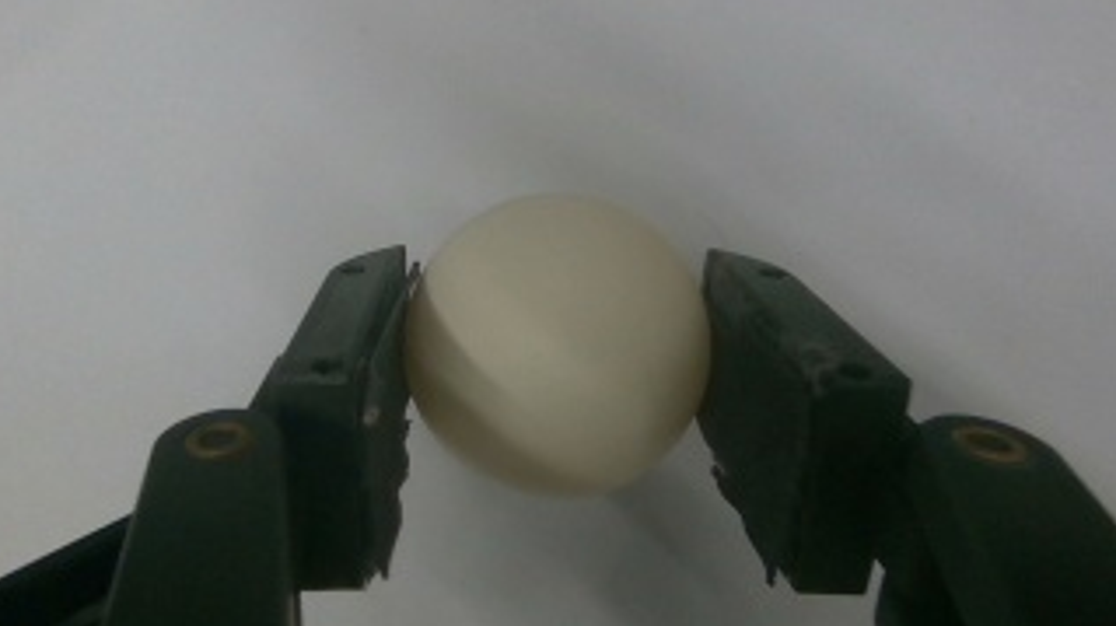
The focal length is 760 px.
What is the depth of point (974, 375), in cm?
14.4
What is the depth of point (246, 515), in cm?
6.0
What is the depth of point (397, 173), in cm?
16.6
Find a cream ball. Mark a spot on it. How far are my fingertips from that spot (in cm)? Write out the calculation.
Where the fingertips would meet: pixel (538, 316), depth ≈ 11.2 cm
Cream ball: pixel (554, 337), depth ≈ 8.9 cm
Ahead = object depth - fingertip depth = 8.9 - 11.2 = -2.3 cm
Right of the fingertips ≈ 0.0 cm
Down from the fingertips ≈ 0.1 cm
Total distance = √(ahead² + right² + down²) = √((-2.3)² + 0.0² + 0.1²) = 2.3 cm
